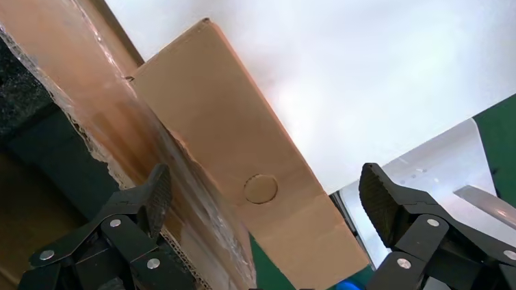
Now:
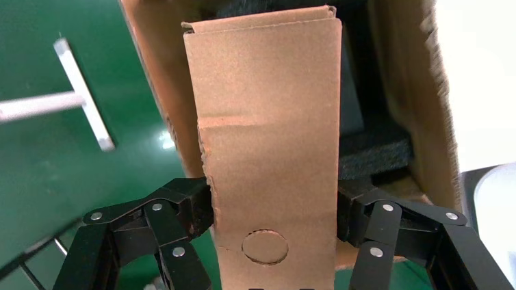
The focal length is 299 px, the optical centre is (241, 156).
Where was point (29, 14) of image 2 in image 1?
out of view
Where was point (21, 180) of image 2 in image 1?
out of view
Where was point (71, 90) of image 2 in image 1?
out of view
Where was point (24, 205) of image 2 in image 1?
out of view
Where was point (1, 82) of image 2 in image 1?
out of view
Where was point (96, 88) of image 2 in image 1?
out of view
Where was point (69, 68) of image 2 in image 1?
out of view
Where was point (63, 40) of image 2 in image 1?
out of view
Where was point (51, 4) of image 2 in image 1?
out of view
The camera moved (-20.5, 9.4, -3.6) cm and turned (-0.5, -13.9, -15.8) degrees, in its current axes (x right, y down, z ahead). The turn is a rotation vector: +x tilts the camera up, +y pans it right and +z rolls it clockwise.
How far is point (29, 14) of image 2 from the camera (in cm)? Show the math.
Same point in image 1: out of view, so can't triangulate
Depth by eye ≈ 117.4 cm
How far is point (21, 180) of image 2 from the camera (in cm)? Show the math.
Same point in image 1: out of view, so can't triangulate
Depth by eye ≈ 151.3 cm
